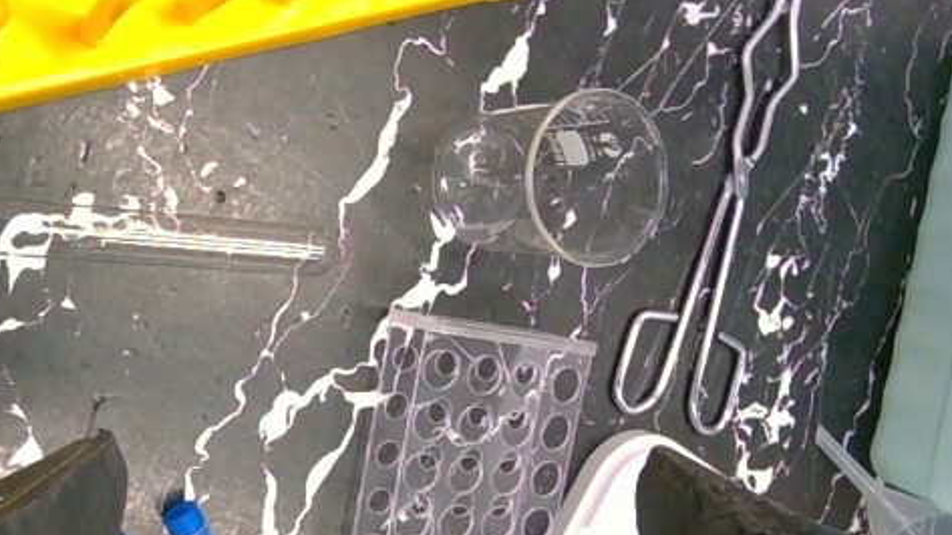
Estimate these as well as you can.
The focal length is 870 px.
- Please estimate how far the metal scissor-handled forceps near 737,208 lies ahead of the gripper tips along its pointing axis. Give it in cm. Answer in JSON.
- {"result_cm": 23.1}
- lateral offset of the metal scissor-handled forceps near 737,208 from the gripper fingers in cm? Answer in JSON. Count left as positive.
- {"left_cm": -16.6}
